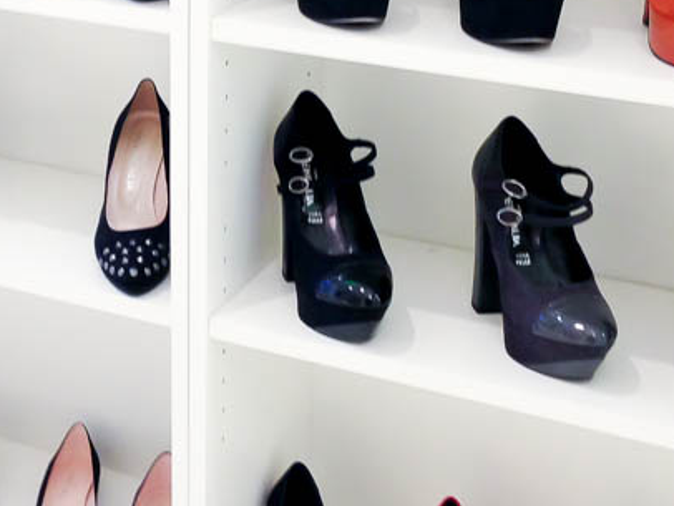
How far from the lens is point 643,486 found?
68.8 inches

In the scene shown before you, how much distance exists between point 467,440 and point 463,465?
1.4 inches

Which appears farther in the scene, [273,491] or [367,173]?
[273,491]

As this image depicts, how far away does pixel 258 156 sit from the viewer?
1588mm

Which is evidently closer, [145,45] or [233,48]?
[233,48]

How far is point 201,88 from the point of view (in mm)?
1436

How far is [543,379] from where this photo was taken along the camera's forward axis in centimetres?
146

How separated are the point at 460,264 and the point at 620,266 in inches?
7.2

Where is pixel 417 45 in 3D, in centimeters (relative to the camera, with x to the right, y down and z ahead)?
(8, -20, 134)

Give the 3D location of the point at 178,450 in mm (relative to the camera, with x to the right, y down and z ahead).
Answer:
(-182, 225, 1612)

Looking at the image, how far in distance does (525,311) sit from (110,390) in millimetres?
775

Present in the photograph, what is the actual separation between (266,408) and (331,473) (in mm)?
227

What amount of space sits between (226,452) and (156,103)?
44 cm

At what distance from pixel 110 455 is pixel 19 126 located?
499 mm

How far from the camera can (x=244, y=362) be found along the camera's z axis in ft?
5.38

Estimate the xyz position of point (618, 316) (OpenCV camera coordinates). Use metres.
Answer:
(0.31, 0.07, 1.60)

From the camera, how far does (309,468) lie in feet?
6.30

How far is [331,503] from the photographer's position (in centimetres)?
193

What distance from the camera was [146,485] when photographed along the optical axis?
6.19 feet

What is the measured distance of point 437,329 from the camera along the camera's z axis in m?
1.55
